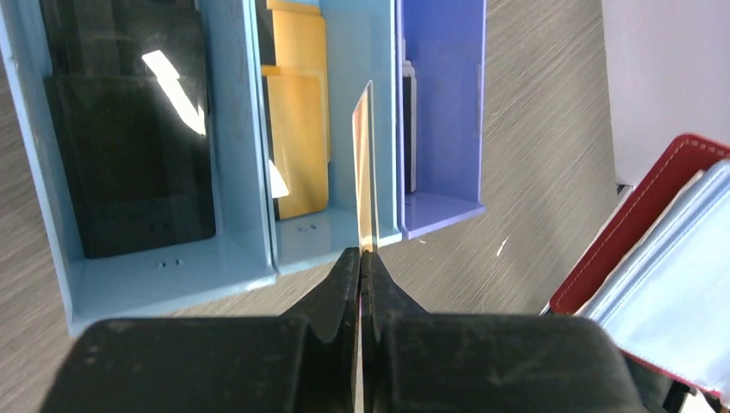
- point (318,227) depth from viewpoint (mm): 221
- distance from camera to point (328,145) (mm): 246
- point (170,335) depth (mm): 33
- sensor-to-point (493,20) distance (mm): 334
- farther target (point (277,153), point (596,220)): point (596,220)
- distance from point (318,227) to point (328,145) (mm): 58
